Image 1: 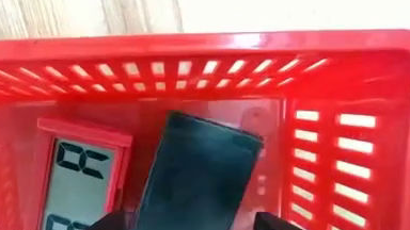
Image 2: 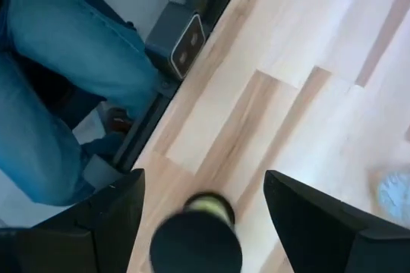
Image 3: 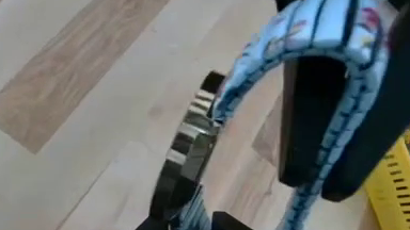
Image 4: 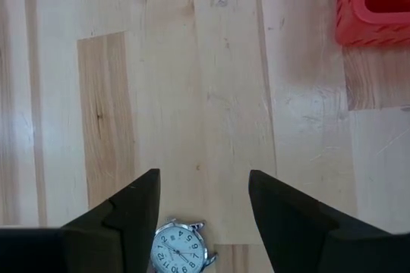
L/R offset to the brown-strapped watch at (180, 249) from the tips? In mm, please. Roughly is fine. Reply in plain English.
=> Around 12 mm left.
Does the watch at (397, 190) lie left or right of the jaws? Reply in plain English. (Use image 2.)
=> Easy: right.
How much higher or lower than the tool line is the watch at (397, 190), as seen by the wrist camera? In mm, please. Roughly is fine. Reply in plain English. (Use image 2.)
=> Estimate: 44 mm down.
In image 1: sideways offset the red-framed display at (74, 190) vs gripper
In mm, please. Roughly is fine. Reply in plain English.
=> 42 mm left, roughly.
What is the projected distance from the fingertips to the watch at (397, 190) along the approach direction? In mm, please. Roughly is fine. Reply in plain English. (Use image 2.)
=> The watch at (397, 190) is 61 mm ahead.
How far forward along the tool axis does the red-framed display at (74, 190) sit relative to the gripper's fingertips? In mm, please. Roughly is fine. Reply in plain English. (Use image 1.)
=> 23 mm forward.
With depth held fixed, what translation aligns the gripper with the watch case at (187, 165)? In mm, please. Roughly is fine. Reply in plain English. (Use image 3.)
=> 4 mm left and 27 mm up should do it.
